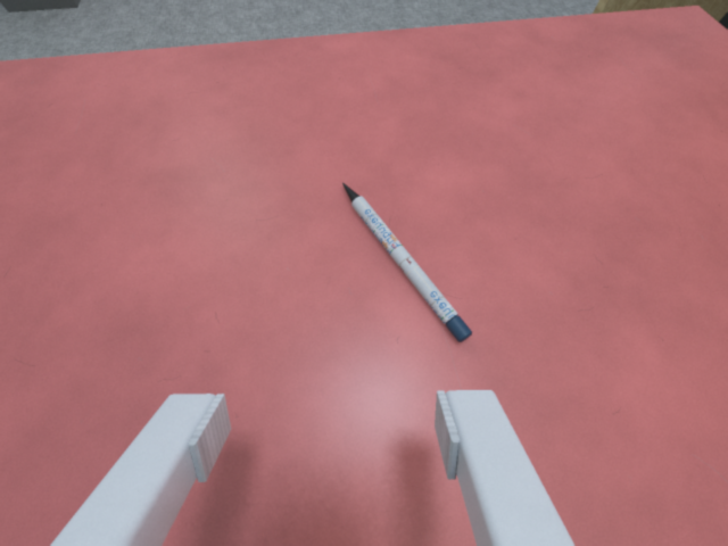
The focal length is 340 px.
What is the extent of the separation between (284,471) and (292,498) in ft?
0.036

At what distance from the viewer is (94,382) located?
163 mm

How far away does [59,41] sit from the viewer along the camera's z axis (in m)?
1.653

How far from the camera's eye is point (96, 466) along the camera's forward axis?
0.482 feet

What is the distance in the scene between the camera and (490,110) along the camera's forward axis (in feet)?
0.850

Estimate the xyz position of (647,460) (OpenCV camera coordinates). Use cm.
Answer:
(12.7, 8.4, 15.2)

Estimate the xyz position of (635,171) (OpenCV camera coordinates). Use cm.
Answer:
(18.6, -7.0, 23.2)

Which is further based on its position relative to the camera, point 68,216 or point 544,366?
point 68,216

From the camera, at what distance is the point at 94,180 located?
22.1cm

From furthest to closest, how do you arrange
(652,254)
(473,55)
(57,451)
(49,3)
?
(49,3) → (473,55) → (652,254) → (57,451)

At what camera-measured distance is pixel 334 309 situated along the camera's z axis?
0.598 ft

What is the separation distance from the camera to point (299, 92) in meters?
0.265

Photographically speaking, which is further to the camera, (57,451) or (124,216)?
(124,216)

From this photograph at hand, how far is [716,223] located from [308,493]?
0.284 m

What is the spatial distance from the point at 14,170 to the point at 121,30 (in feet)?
6.980

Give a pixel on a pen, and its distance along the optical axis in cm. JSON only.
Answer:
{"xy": [410, 267], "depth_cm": 18.5}

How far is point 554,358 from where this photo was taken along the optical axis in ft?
0.564

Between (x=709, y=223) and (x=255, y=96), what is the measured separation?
12.74 inches
